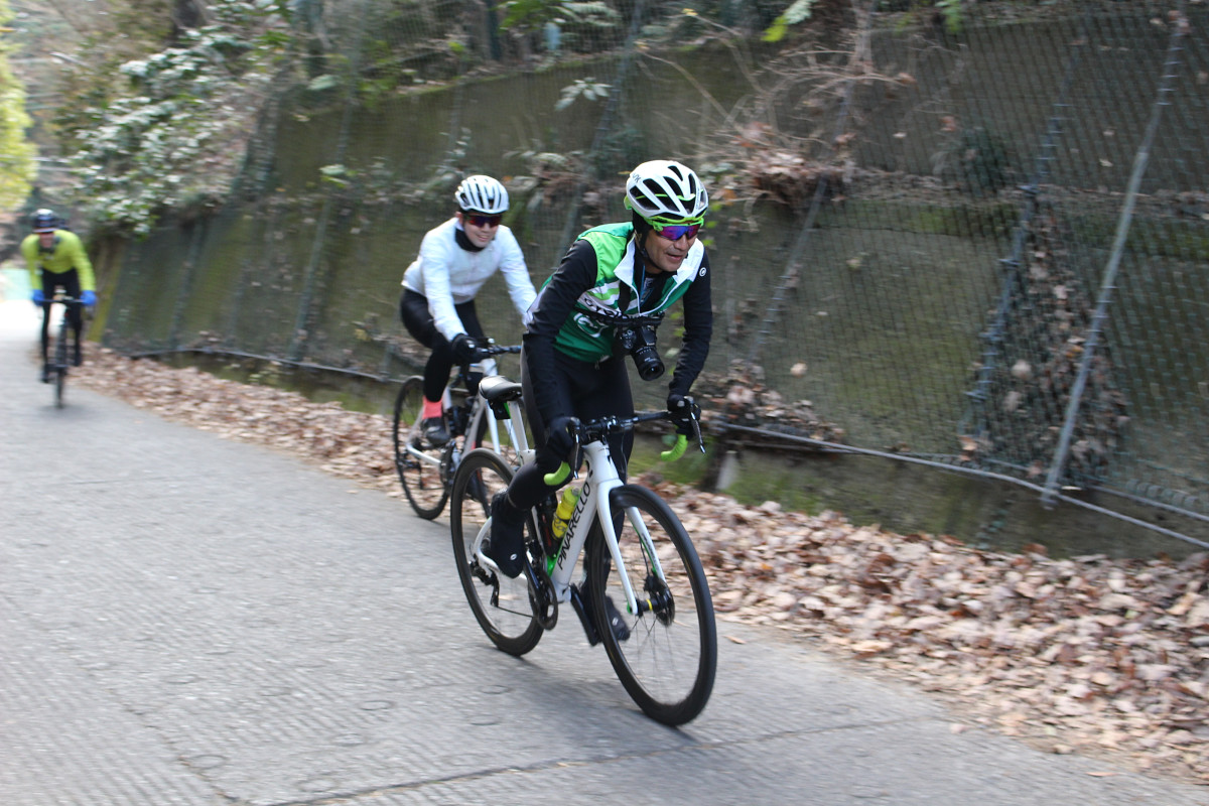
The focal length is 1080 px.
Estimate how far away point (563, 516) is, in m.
4.547
